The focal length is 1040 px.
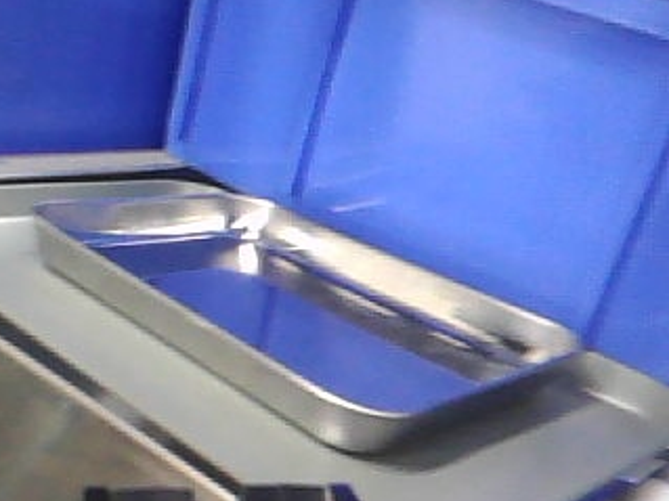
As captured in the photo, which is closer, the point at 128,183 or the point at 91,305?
the point at 91,305

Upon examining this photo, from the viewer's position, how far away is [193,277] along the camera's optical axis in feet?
1.829

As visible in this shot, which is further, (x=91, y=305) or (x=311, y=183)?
(x=311, y=183)

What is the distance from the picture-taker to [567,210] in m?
0.530

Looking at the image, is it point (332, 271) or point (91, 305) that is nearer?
point (91, 305)

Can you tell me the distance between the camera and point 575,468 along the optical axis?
1.417 feet

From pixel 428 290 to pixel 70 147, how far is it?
0.899 ft

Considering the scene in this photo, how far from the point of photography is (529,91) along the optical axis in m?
0.537

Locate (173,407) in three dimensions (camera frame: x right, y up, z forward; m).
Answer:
(-0.058, -0.057, 0.370)

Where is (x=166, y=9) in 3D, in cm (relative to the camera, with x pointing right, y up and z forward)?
(-11.1, 16.1, 69.2)

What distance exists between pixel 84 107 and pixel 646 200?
360 mm

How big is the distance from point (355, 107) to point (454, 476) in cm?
26.5

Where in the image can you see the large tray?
(370, 478)

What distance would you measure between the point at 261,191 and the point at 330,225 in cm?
5.9

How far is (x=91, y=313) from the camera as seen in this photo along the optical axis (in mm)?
441

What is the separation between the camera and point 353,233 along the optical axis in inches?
23.73

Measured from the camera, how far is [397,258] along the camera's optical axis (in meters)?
0.571

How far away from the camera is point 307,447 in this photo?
0.385 m
